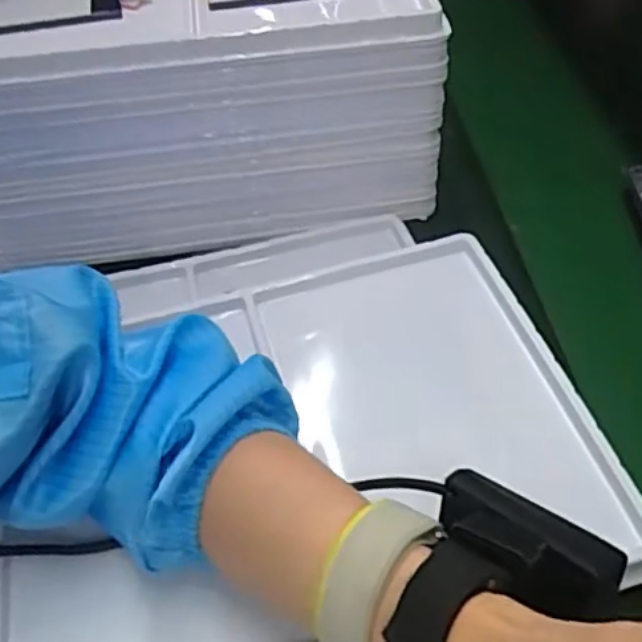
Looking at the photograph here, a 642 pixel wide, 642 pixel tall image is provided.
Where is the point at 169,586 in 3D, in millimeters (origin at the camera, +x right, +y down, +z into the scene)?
(-74, 129, 383)

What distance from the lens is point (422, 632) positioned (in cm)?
26.3

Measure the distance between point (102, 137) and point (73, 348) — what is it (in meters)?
0.211

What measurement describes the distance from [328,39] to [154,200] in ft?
0.540

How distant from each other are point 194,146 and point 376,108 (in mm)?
124

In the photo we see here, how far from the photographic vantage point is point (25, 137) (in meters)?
0.477

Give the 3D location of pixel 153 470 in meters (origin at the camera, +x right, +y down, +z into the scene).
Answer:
(-0.074, 0.065, 0.340)

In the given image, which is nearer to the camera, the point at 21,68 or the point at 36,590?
the point at 36,590

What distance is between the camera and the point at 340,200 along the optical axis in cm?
55.0

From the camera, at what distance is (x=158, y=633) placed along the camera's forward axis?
367 mm

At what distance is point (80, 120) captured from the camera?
0.472 meters

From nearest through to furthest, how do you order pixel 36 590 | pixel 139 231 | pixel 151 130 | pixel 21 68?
pixel 36 590, pixel 21 68, pixel 151 130, pixel 139 231

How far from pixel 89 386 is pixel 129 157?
215 millimetres

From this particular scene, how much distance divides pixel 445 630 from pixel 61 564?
0.696ft

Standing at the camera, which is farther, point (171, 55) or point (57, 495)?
point (171, 55)

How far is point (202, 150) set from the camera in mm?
508

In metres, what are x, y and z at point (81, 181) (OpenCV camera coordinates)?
(-0.161, -0.094, 0.507)

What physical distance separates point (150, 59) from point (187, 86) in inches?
1.18

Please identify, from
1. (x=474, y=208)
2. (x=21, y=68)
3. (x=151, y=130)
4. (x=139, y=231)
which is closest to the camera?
(x=21, y=68)

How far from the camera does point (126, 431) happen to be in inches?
13.62

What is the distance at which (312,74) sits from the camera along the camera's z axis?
1.554ft

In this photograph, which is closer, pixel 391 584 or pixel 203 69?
pixel 391 584

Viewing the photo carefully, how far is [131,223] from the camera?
0.537 m
